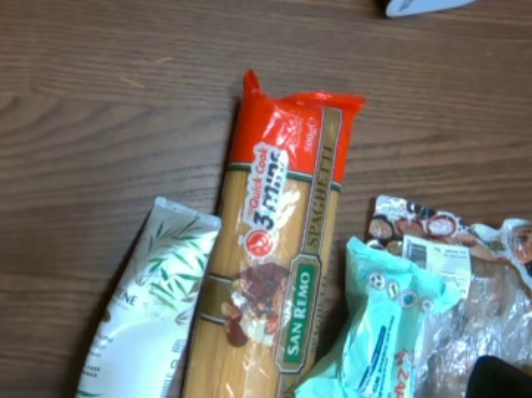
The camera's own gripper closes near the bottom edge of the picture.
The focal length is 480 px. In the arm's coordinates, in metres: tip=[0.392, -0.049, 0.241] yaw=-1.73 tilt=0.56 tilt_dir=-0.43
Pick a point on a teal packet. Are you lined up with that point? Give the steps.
Teal packet: pixel (358, 383)
Where the gripper would land: (148, 294)
Error right in the image ≈ 0.136 m
Error up in the image ≈ -0.059 m
Image right, in the arm's axes = (cos(yaw), sin(yaw)) = (cos(-1.73), sin(-1.73)) = (-0.159, -0.987)
Image up, in the arm's axes = (-sin(yaw), cos(yaw)) = (0.987, -0.159)
Move = error right × image right + error up × image up = 0.136 × (-0.159, -0.987) + (-0.059) × (0.987, -0.159) = (-0.080, -0.125) m
Target = tip + move = (0.392, -0.049) + (-0.080, -0.125) = (0.312, -0.174) m
Distance to move = √((-0.080)² + (-0.125)²) = 0.148 m
Lined up (within 0.02 m)? 0.148 ≥ 0.02, so no
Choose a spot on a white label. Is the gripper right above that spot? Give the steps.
White label: pixel (444, 258)
Where the gripper would land: (148, 294)
Error right in the image ≈ 0.217 m
Error up in the image ≈ 0.023 m
Image right, in the arm's axes = (cos(yaw), sin(yaw)) = (cos(-1.73), sin(-1.73)) = (-0.159, -0.987)
Image up, in the arm's axes = (-sin(yaw), cos(yaw)) = (0.987, -0.159)
Move = error right × image right + error up × image up = 0.217 × (-0.159, -0.987) + 0.023 × (0.987, -0.159) = (-0.012, -0.218) m
Target = tip + move = (0.392, -0.049) + (-0.012, -0.218) = (0.380, -0.267) m
Distance to move = √((-0.012)² + (-0.218)²) = 0.218 m
Lined up (within 0.02 m)? 0.218 ≥ 0.02, so no
